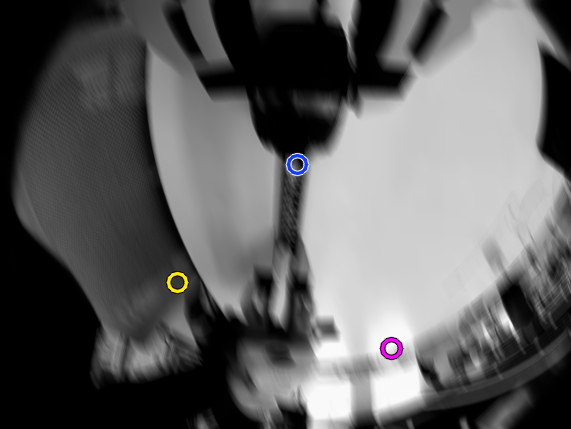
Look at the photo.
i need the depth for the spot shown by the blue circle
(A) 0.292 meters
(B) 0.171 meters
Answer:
(B) 0.171 meters
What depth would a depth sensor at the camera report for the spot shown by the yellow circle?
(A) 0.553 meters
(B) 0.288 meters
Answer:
(B) 0.288 meters
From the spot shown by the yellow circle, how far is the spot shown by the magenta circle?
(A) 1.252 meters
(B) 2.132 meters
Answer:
(A) 1.252 meters
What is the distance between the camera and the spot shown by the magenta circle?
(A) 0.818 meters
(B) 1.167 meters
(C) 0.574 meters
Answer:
(A) 0.818 meters
